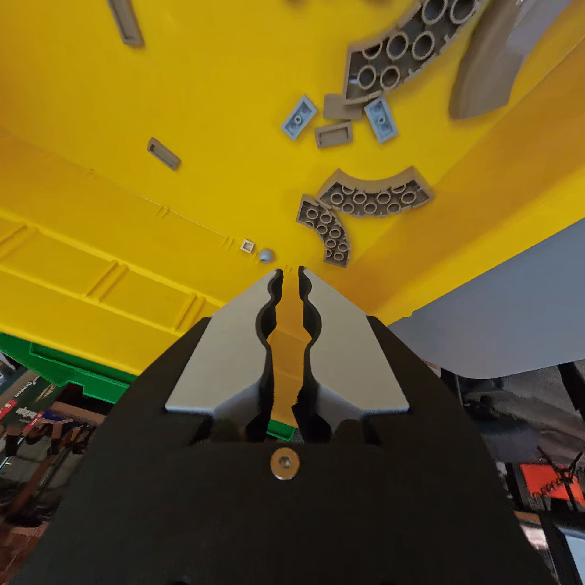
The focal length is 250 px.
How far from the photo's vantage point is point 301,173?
12.8 cm

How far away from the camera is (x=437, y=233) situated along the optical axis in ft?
0.349

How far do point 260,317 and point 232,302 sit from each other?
1.6 centimetres

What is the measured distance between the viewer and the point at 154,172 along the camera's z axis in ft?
0.482

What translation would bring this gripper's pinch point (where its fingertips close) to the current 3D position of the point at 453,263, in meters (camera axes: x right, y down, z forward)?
(0.063, 0.003, -0.057)

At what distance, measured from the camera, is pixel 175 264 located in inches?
5.96

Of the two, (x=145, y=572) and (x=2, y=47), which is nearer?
(x=145, y=572)

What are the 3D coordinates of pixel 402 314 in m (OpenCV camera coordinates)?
(0.057, 0.011, 0.126)

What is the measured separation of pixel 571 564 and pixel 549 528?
0.124 ft

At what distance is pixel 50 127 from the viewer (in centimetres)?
13.8

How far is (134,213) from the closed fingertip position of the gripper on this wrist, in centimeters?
10.5

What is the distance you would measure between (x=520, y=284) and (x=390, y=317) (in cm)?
10.2

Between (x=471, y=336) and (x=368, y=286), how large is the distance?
0.139m

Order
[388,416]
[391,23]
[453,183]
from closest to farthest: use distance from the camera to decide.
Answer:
[388,416]
[391,23]
[453,183]

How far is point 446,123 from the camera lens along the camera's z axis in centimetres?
10.0

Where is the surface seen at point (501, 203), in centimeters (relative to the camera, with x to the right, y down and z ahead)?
(7.1, -3.0, 8.4)

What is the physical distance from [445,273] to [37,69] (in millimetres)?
209

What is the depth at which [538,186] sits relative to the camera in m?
0.075

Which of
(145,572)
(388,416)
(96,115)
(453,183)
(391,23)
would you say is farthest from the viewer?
(96,115)

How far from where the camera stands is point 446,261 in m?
0.097

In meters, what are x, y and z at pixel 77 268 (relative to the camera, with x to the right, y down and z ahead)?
(-0.115, -0.013, 0.131)

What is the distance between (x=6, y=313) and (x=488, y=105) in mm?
215

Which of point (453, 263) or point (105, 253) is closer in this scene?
point (453, 263)

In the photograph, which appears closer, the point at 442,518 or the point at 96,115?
the point at 442,518

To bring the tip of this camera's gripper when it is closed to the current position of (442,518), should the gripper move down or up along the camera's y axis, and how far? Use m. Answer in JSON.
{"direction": "down", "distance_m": 0.054}

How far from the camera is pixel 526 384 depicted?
5.058ft

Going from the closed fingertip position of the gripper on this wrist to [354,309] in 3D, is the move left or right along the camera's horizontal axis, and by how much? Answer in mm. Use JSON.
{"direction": "right", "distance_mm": 25}
